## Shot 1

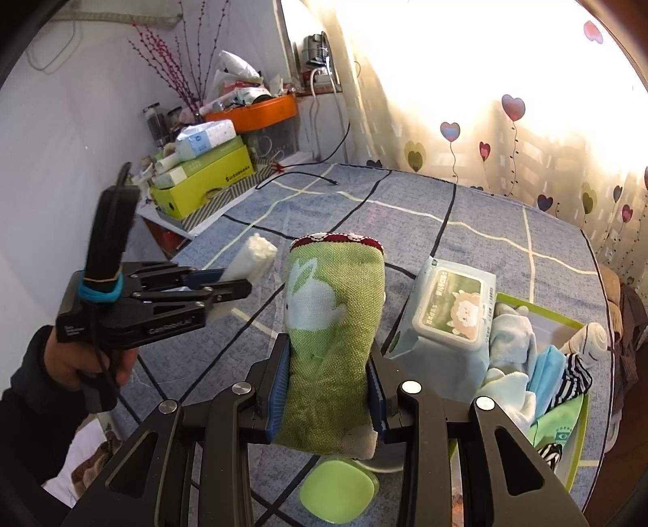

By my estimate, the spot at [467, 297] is 8.0 inches from the camera.
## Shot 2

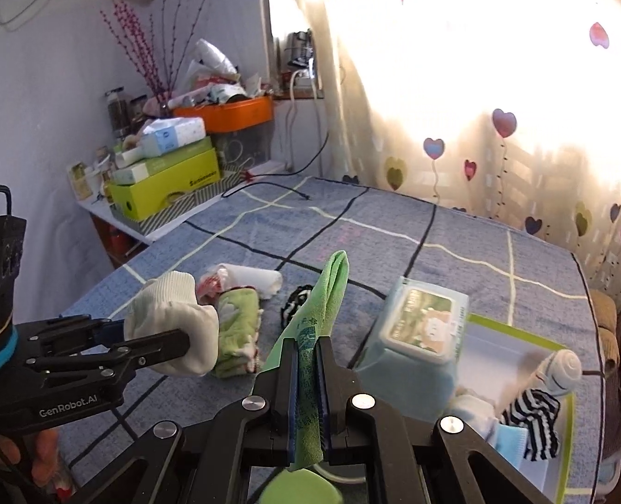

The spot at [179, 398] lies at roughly 9.8 inches from the camera.
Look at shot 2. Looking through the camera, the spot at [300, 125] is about 30.7 inches away.
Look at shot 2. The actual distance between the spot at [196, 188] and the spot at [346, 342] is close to 23.0 inches.
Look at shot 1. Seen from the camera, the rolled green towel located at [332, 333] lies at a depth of 4.1 inches.
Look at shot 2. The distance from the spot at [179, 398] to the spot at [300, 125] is 29.6 inches.
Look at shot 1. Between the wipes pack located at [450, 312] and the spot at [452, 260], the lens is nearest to the wipes pack located at [450, 312].
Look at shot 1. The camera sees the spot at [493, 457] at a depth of 1.6 inches.
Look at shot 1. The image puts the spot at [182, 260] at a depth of 16.9 inches.
